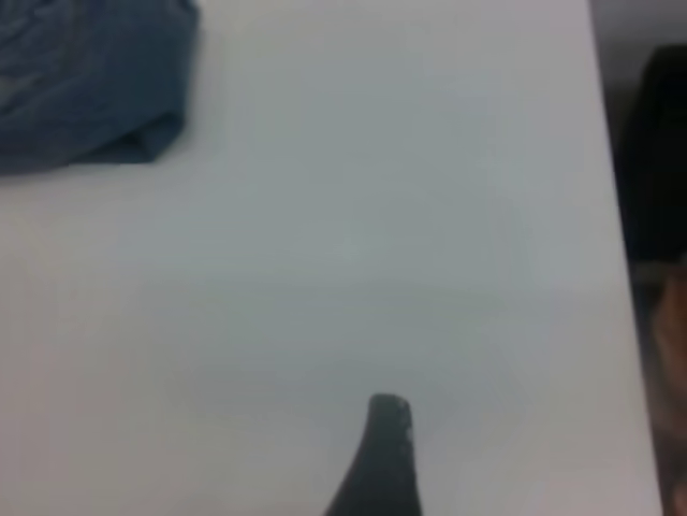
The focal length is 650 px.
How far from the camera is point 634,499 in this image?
38.6cm

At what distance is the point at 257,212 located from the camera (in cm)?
48.9

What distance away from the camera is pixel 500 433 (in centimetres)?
40.4

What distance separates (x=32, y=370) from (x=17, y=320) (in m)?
0.039

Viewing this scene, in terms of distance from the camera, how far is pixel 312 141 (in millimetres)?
531

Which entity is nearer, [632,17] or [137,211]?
[137,211]

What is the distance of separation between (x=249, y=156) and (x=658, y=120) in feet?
1.912

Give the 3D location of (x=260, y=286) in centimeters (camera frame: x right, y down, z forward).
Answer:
(-5.4, 1.6, 45.5)

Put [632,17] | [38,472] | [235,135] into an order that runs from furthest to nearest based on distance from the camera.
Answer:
1. [632,17]
2. [235,135]
3. [38,472]

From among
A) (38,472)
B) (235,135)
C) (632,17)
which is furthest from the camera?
(632,17)

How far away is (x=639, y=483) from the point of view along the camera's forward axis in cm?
39.1

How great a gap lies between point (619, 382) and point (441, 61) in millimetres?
319

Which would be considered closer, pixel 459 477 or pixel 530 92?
pixel 459 477

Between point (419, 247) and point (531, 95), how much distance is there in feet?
0.640

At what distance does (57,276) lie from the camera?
0.454 meters

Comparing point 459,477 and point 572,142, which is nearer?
point 459,477

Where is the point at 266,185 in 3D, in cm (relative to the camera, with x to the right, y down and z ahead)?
(-5.5, -6.0, 50.3)

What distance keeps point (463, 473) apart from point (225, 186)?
0.879 feet

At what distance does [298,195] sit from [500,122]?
0.611ft

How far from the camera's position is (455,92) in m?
0.568

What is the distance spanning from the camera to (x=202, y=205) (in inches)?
19.28

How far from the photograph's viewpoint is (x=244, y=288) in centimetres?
45.3

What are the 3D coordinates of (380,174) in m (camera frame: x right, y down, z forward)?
(0.034, -0.070, 0.515)
